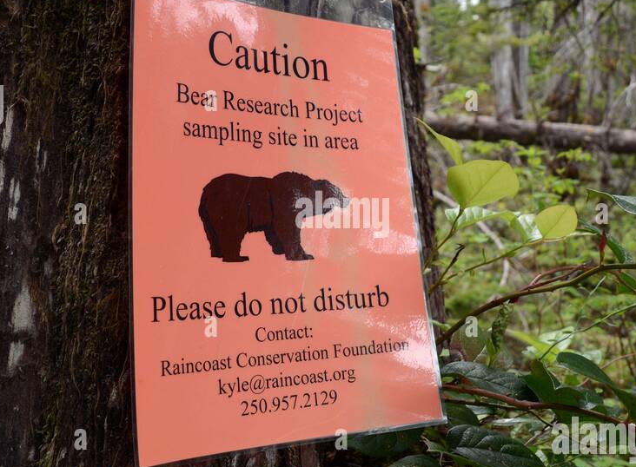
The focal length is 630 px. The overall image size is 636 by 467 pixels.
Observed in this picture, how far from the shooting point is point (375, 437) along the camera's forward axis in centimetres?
105

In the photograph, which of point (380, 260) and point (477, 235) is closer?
point (380, 260)

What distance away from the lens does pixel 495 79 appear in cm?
1075

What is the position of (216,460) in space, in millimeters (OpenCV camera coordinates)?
(-150, 339, 930)

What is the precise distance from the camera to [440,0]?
7.35m

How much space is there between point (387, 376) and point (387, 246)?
230mm

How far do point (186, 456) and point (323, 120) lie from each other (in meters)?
0.59

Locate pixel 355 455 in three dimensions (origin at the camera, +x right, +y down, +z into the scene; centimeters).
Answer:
(8, 44, 123)

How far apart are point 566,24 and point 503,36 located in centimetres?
346

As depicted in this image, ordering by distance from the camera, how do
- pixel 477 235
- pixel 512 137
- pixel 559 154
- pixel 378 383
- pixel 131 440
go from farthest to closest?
pixel 512 137 → pixel 559 154 → pixel 477 235 → pixel 378 383 → pixel 131 440

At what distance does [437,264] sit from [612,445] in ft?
1.81

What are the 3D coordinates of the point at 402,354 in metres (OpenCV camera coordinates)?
(0.15, 0.22, 1.10)

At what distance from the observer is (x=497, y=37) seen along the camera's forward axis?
7.89 m

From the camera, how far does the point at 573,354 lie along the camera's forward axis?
1.16 meters

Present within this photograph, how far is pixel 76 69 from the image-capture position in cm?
99

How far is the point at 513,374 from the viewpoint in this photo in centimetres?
116

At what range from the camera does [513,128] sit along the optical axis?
581 centimetres

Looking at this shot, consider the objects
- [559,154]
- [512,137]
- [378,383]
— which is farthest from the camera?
[512,137]

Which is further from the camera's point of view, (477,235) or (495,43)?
(495,43)

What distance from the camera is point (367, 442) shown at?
1043 millimetres

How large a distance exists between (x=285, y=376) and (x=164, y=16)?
0.58 metres

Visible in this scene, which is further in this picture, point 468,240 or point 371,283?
point 468,240

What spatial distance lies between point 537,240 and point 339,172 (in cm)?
43
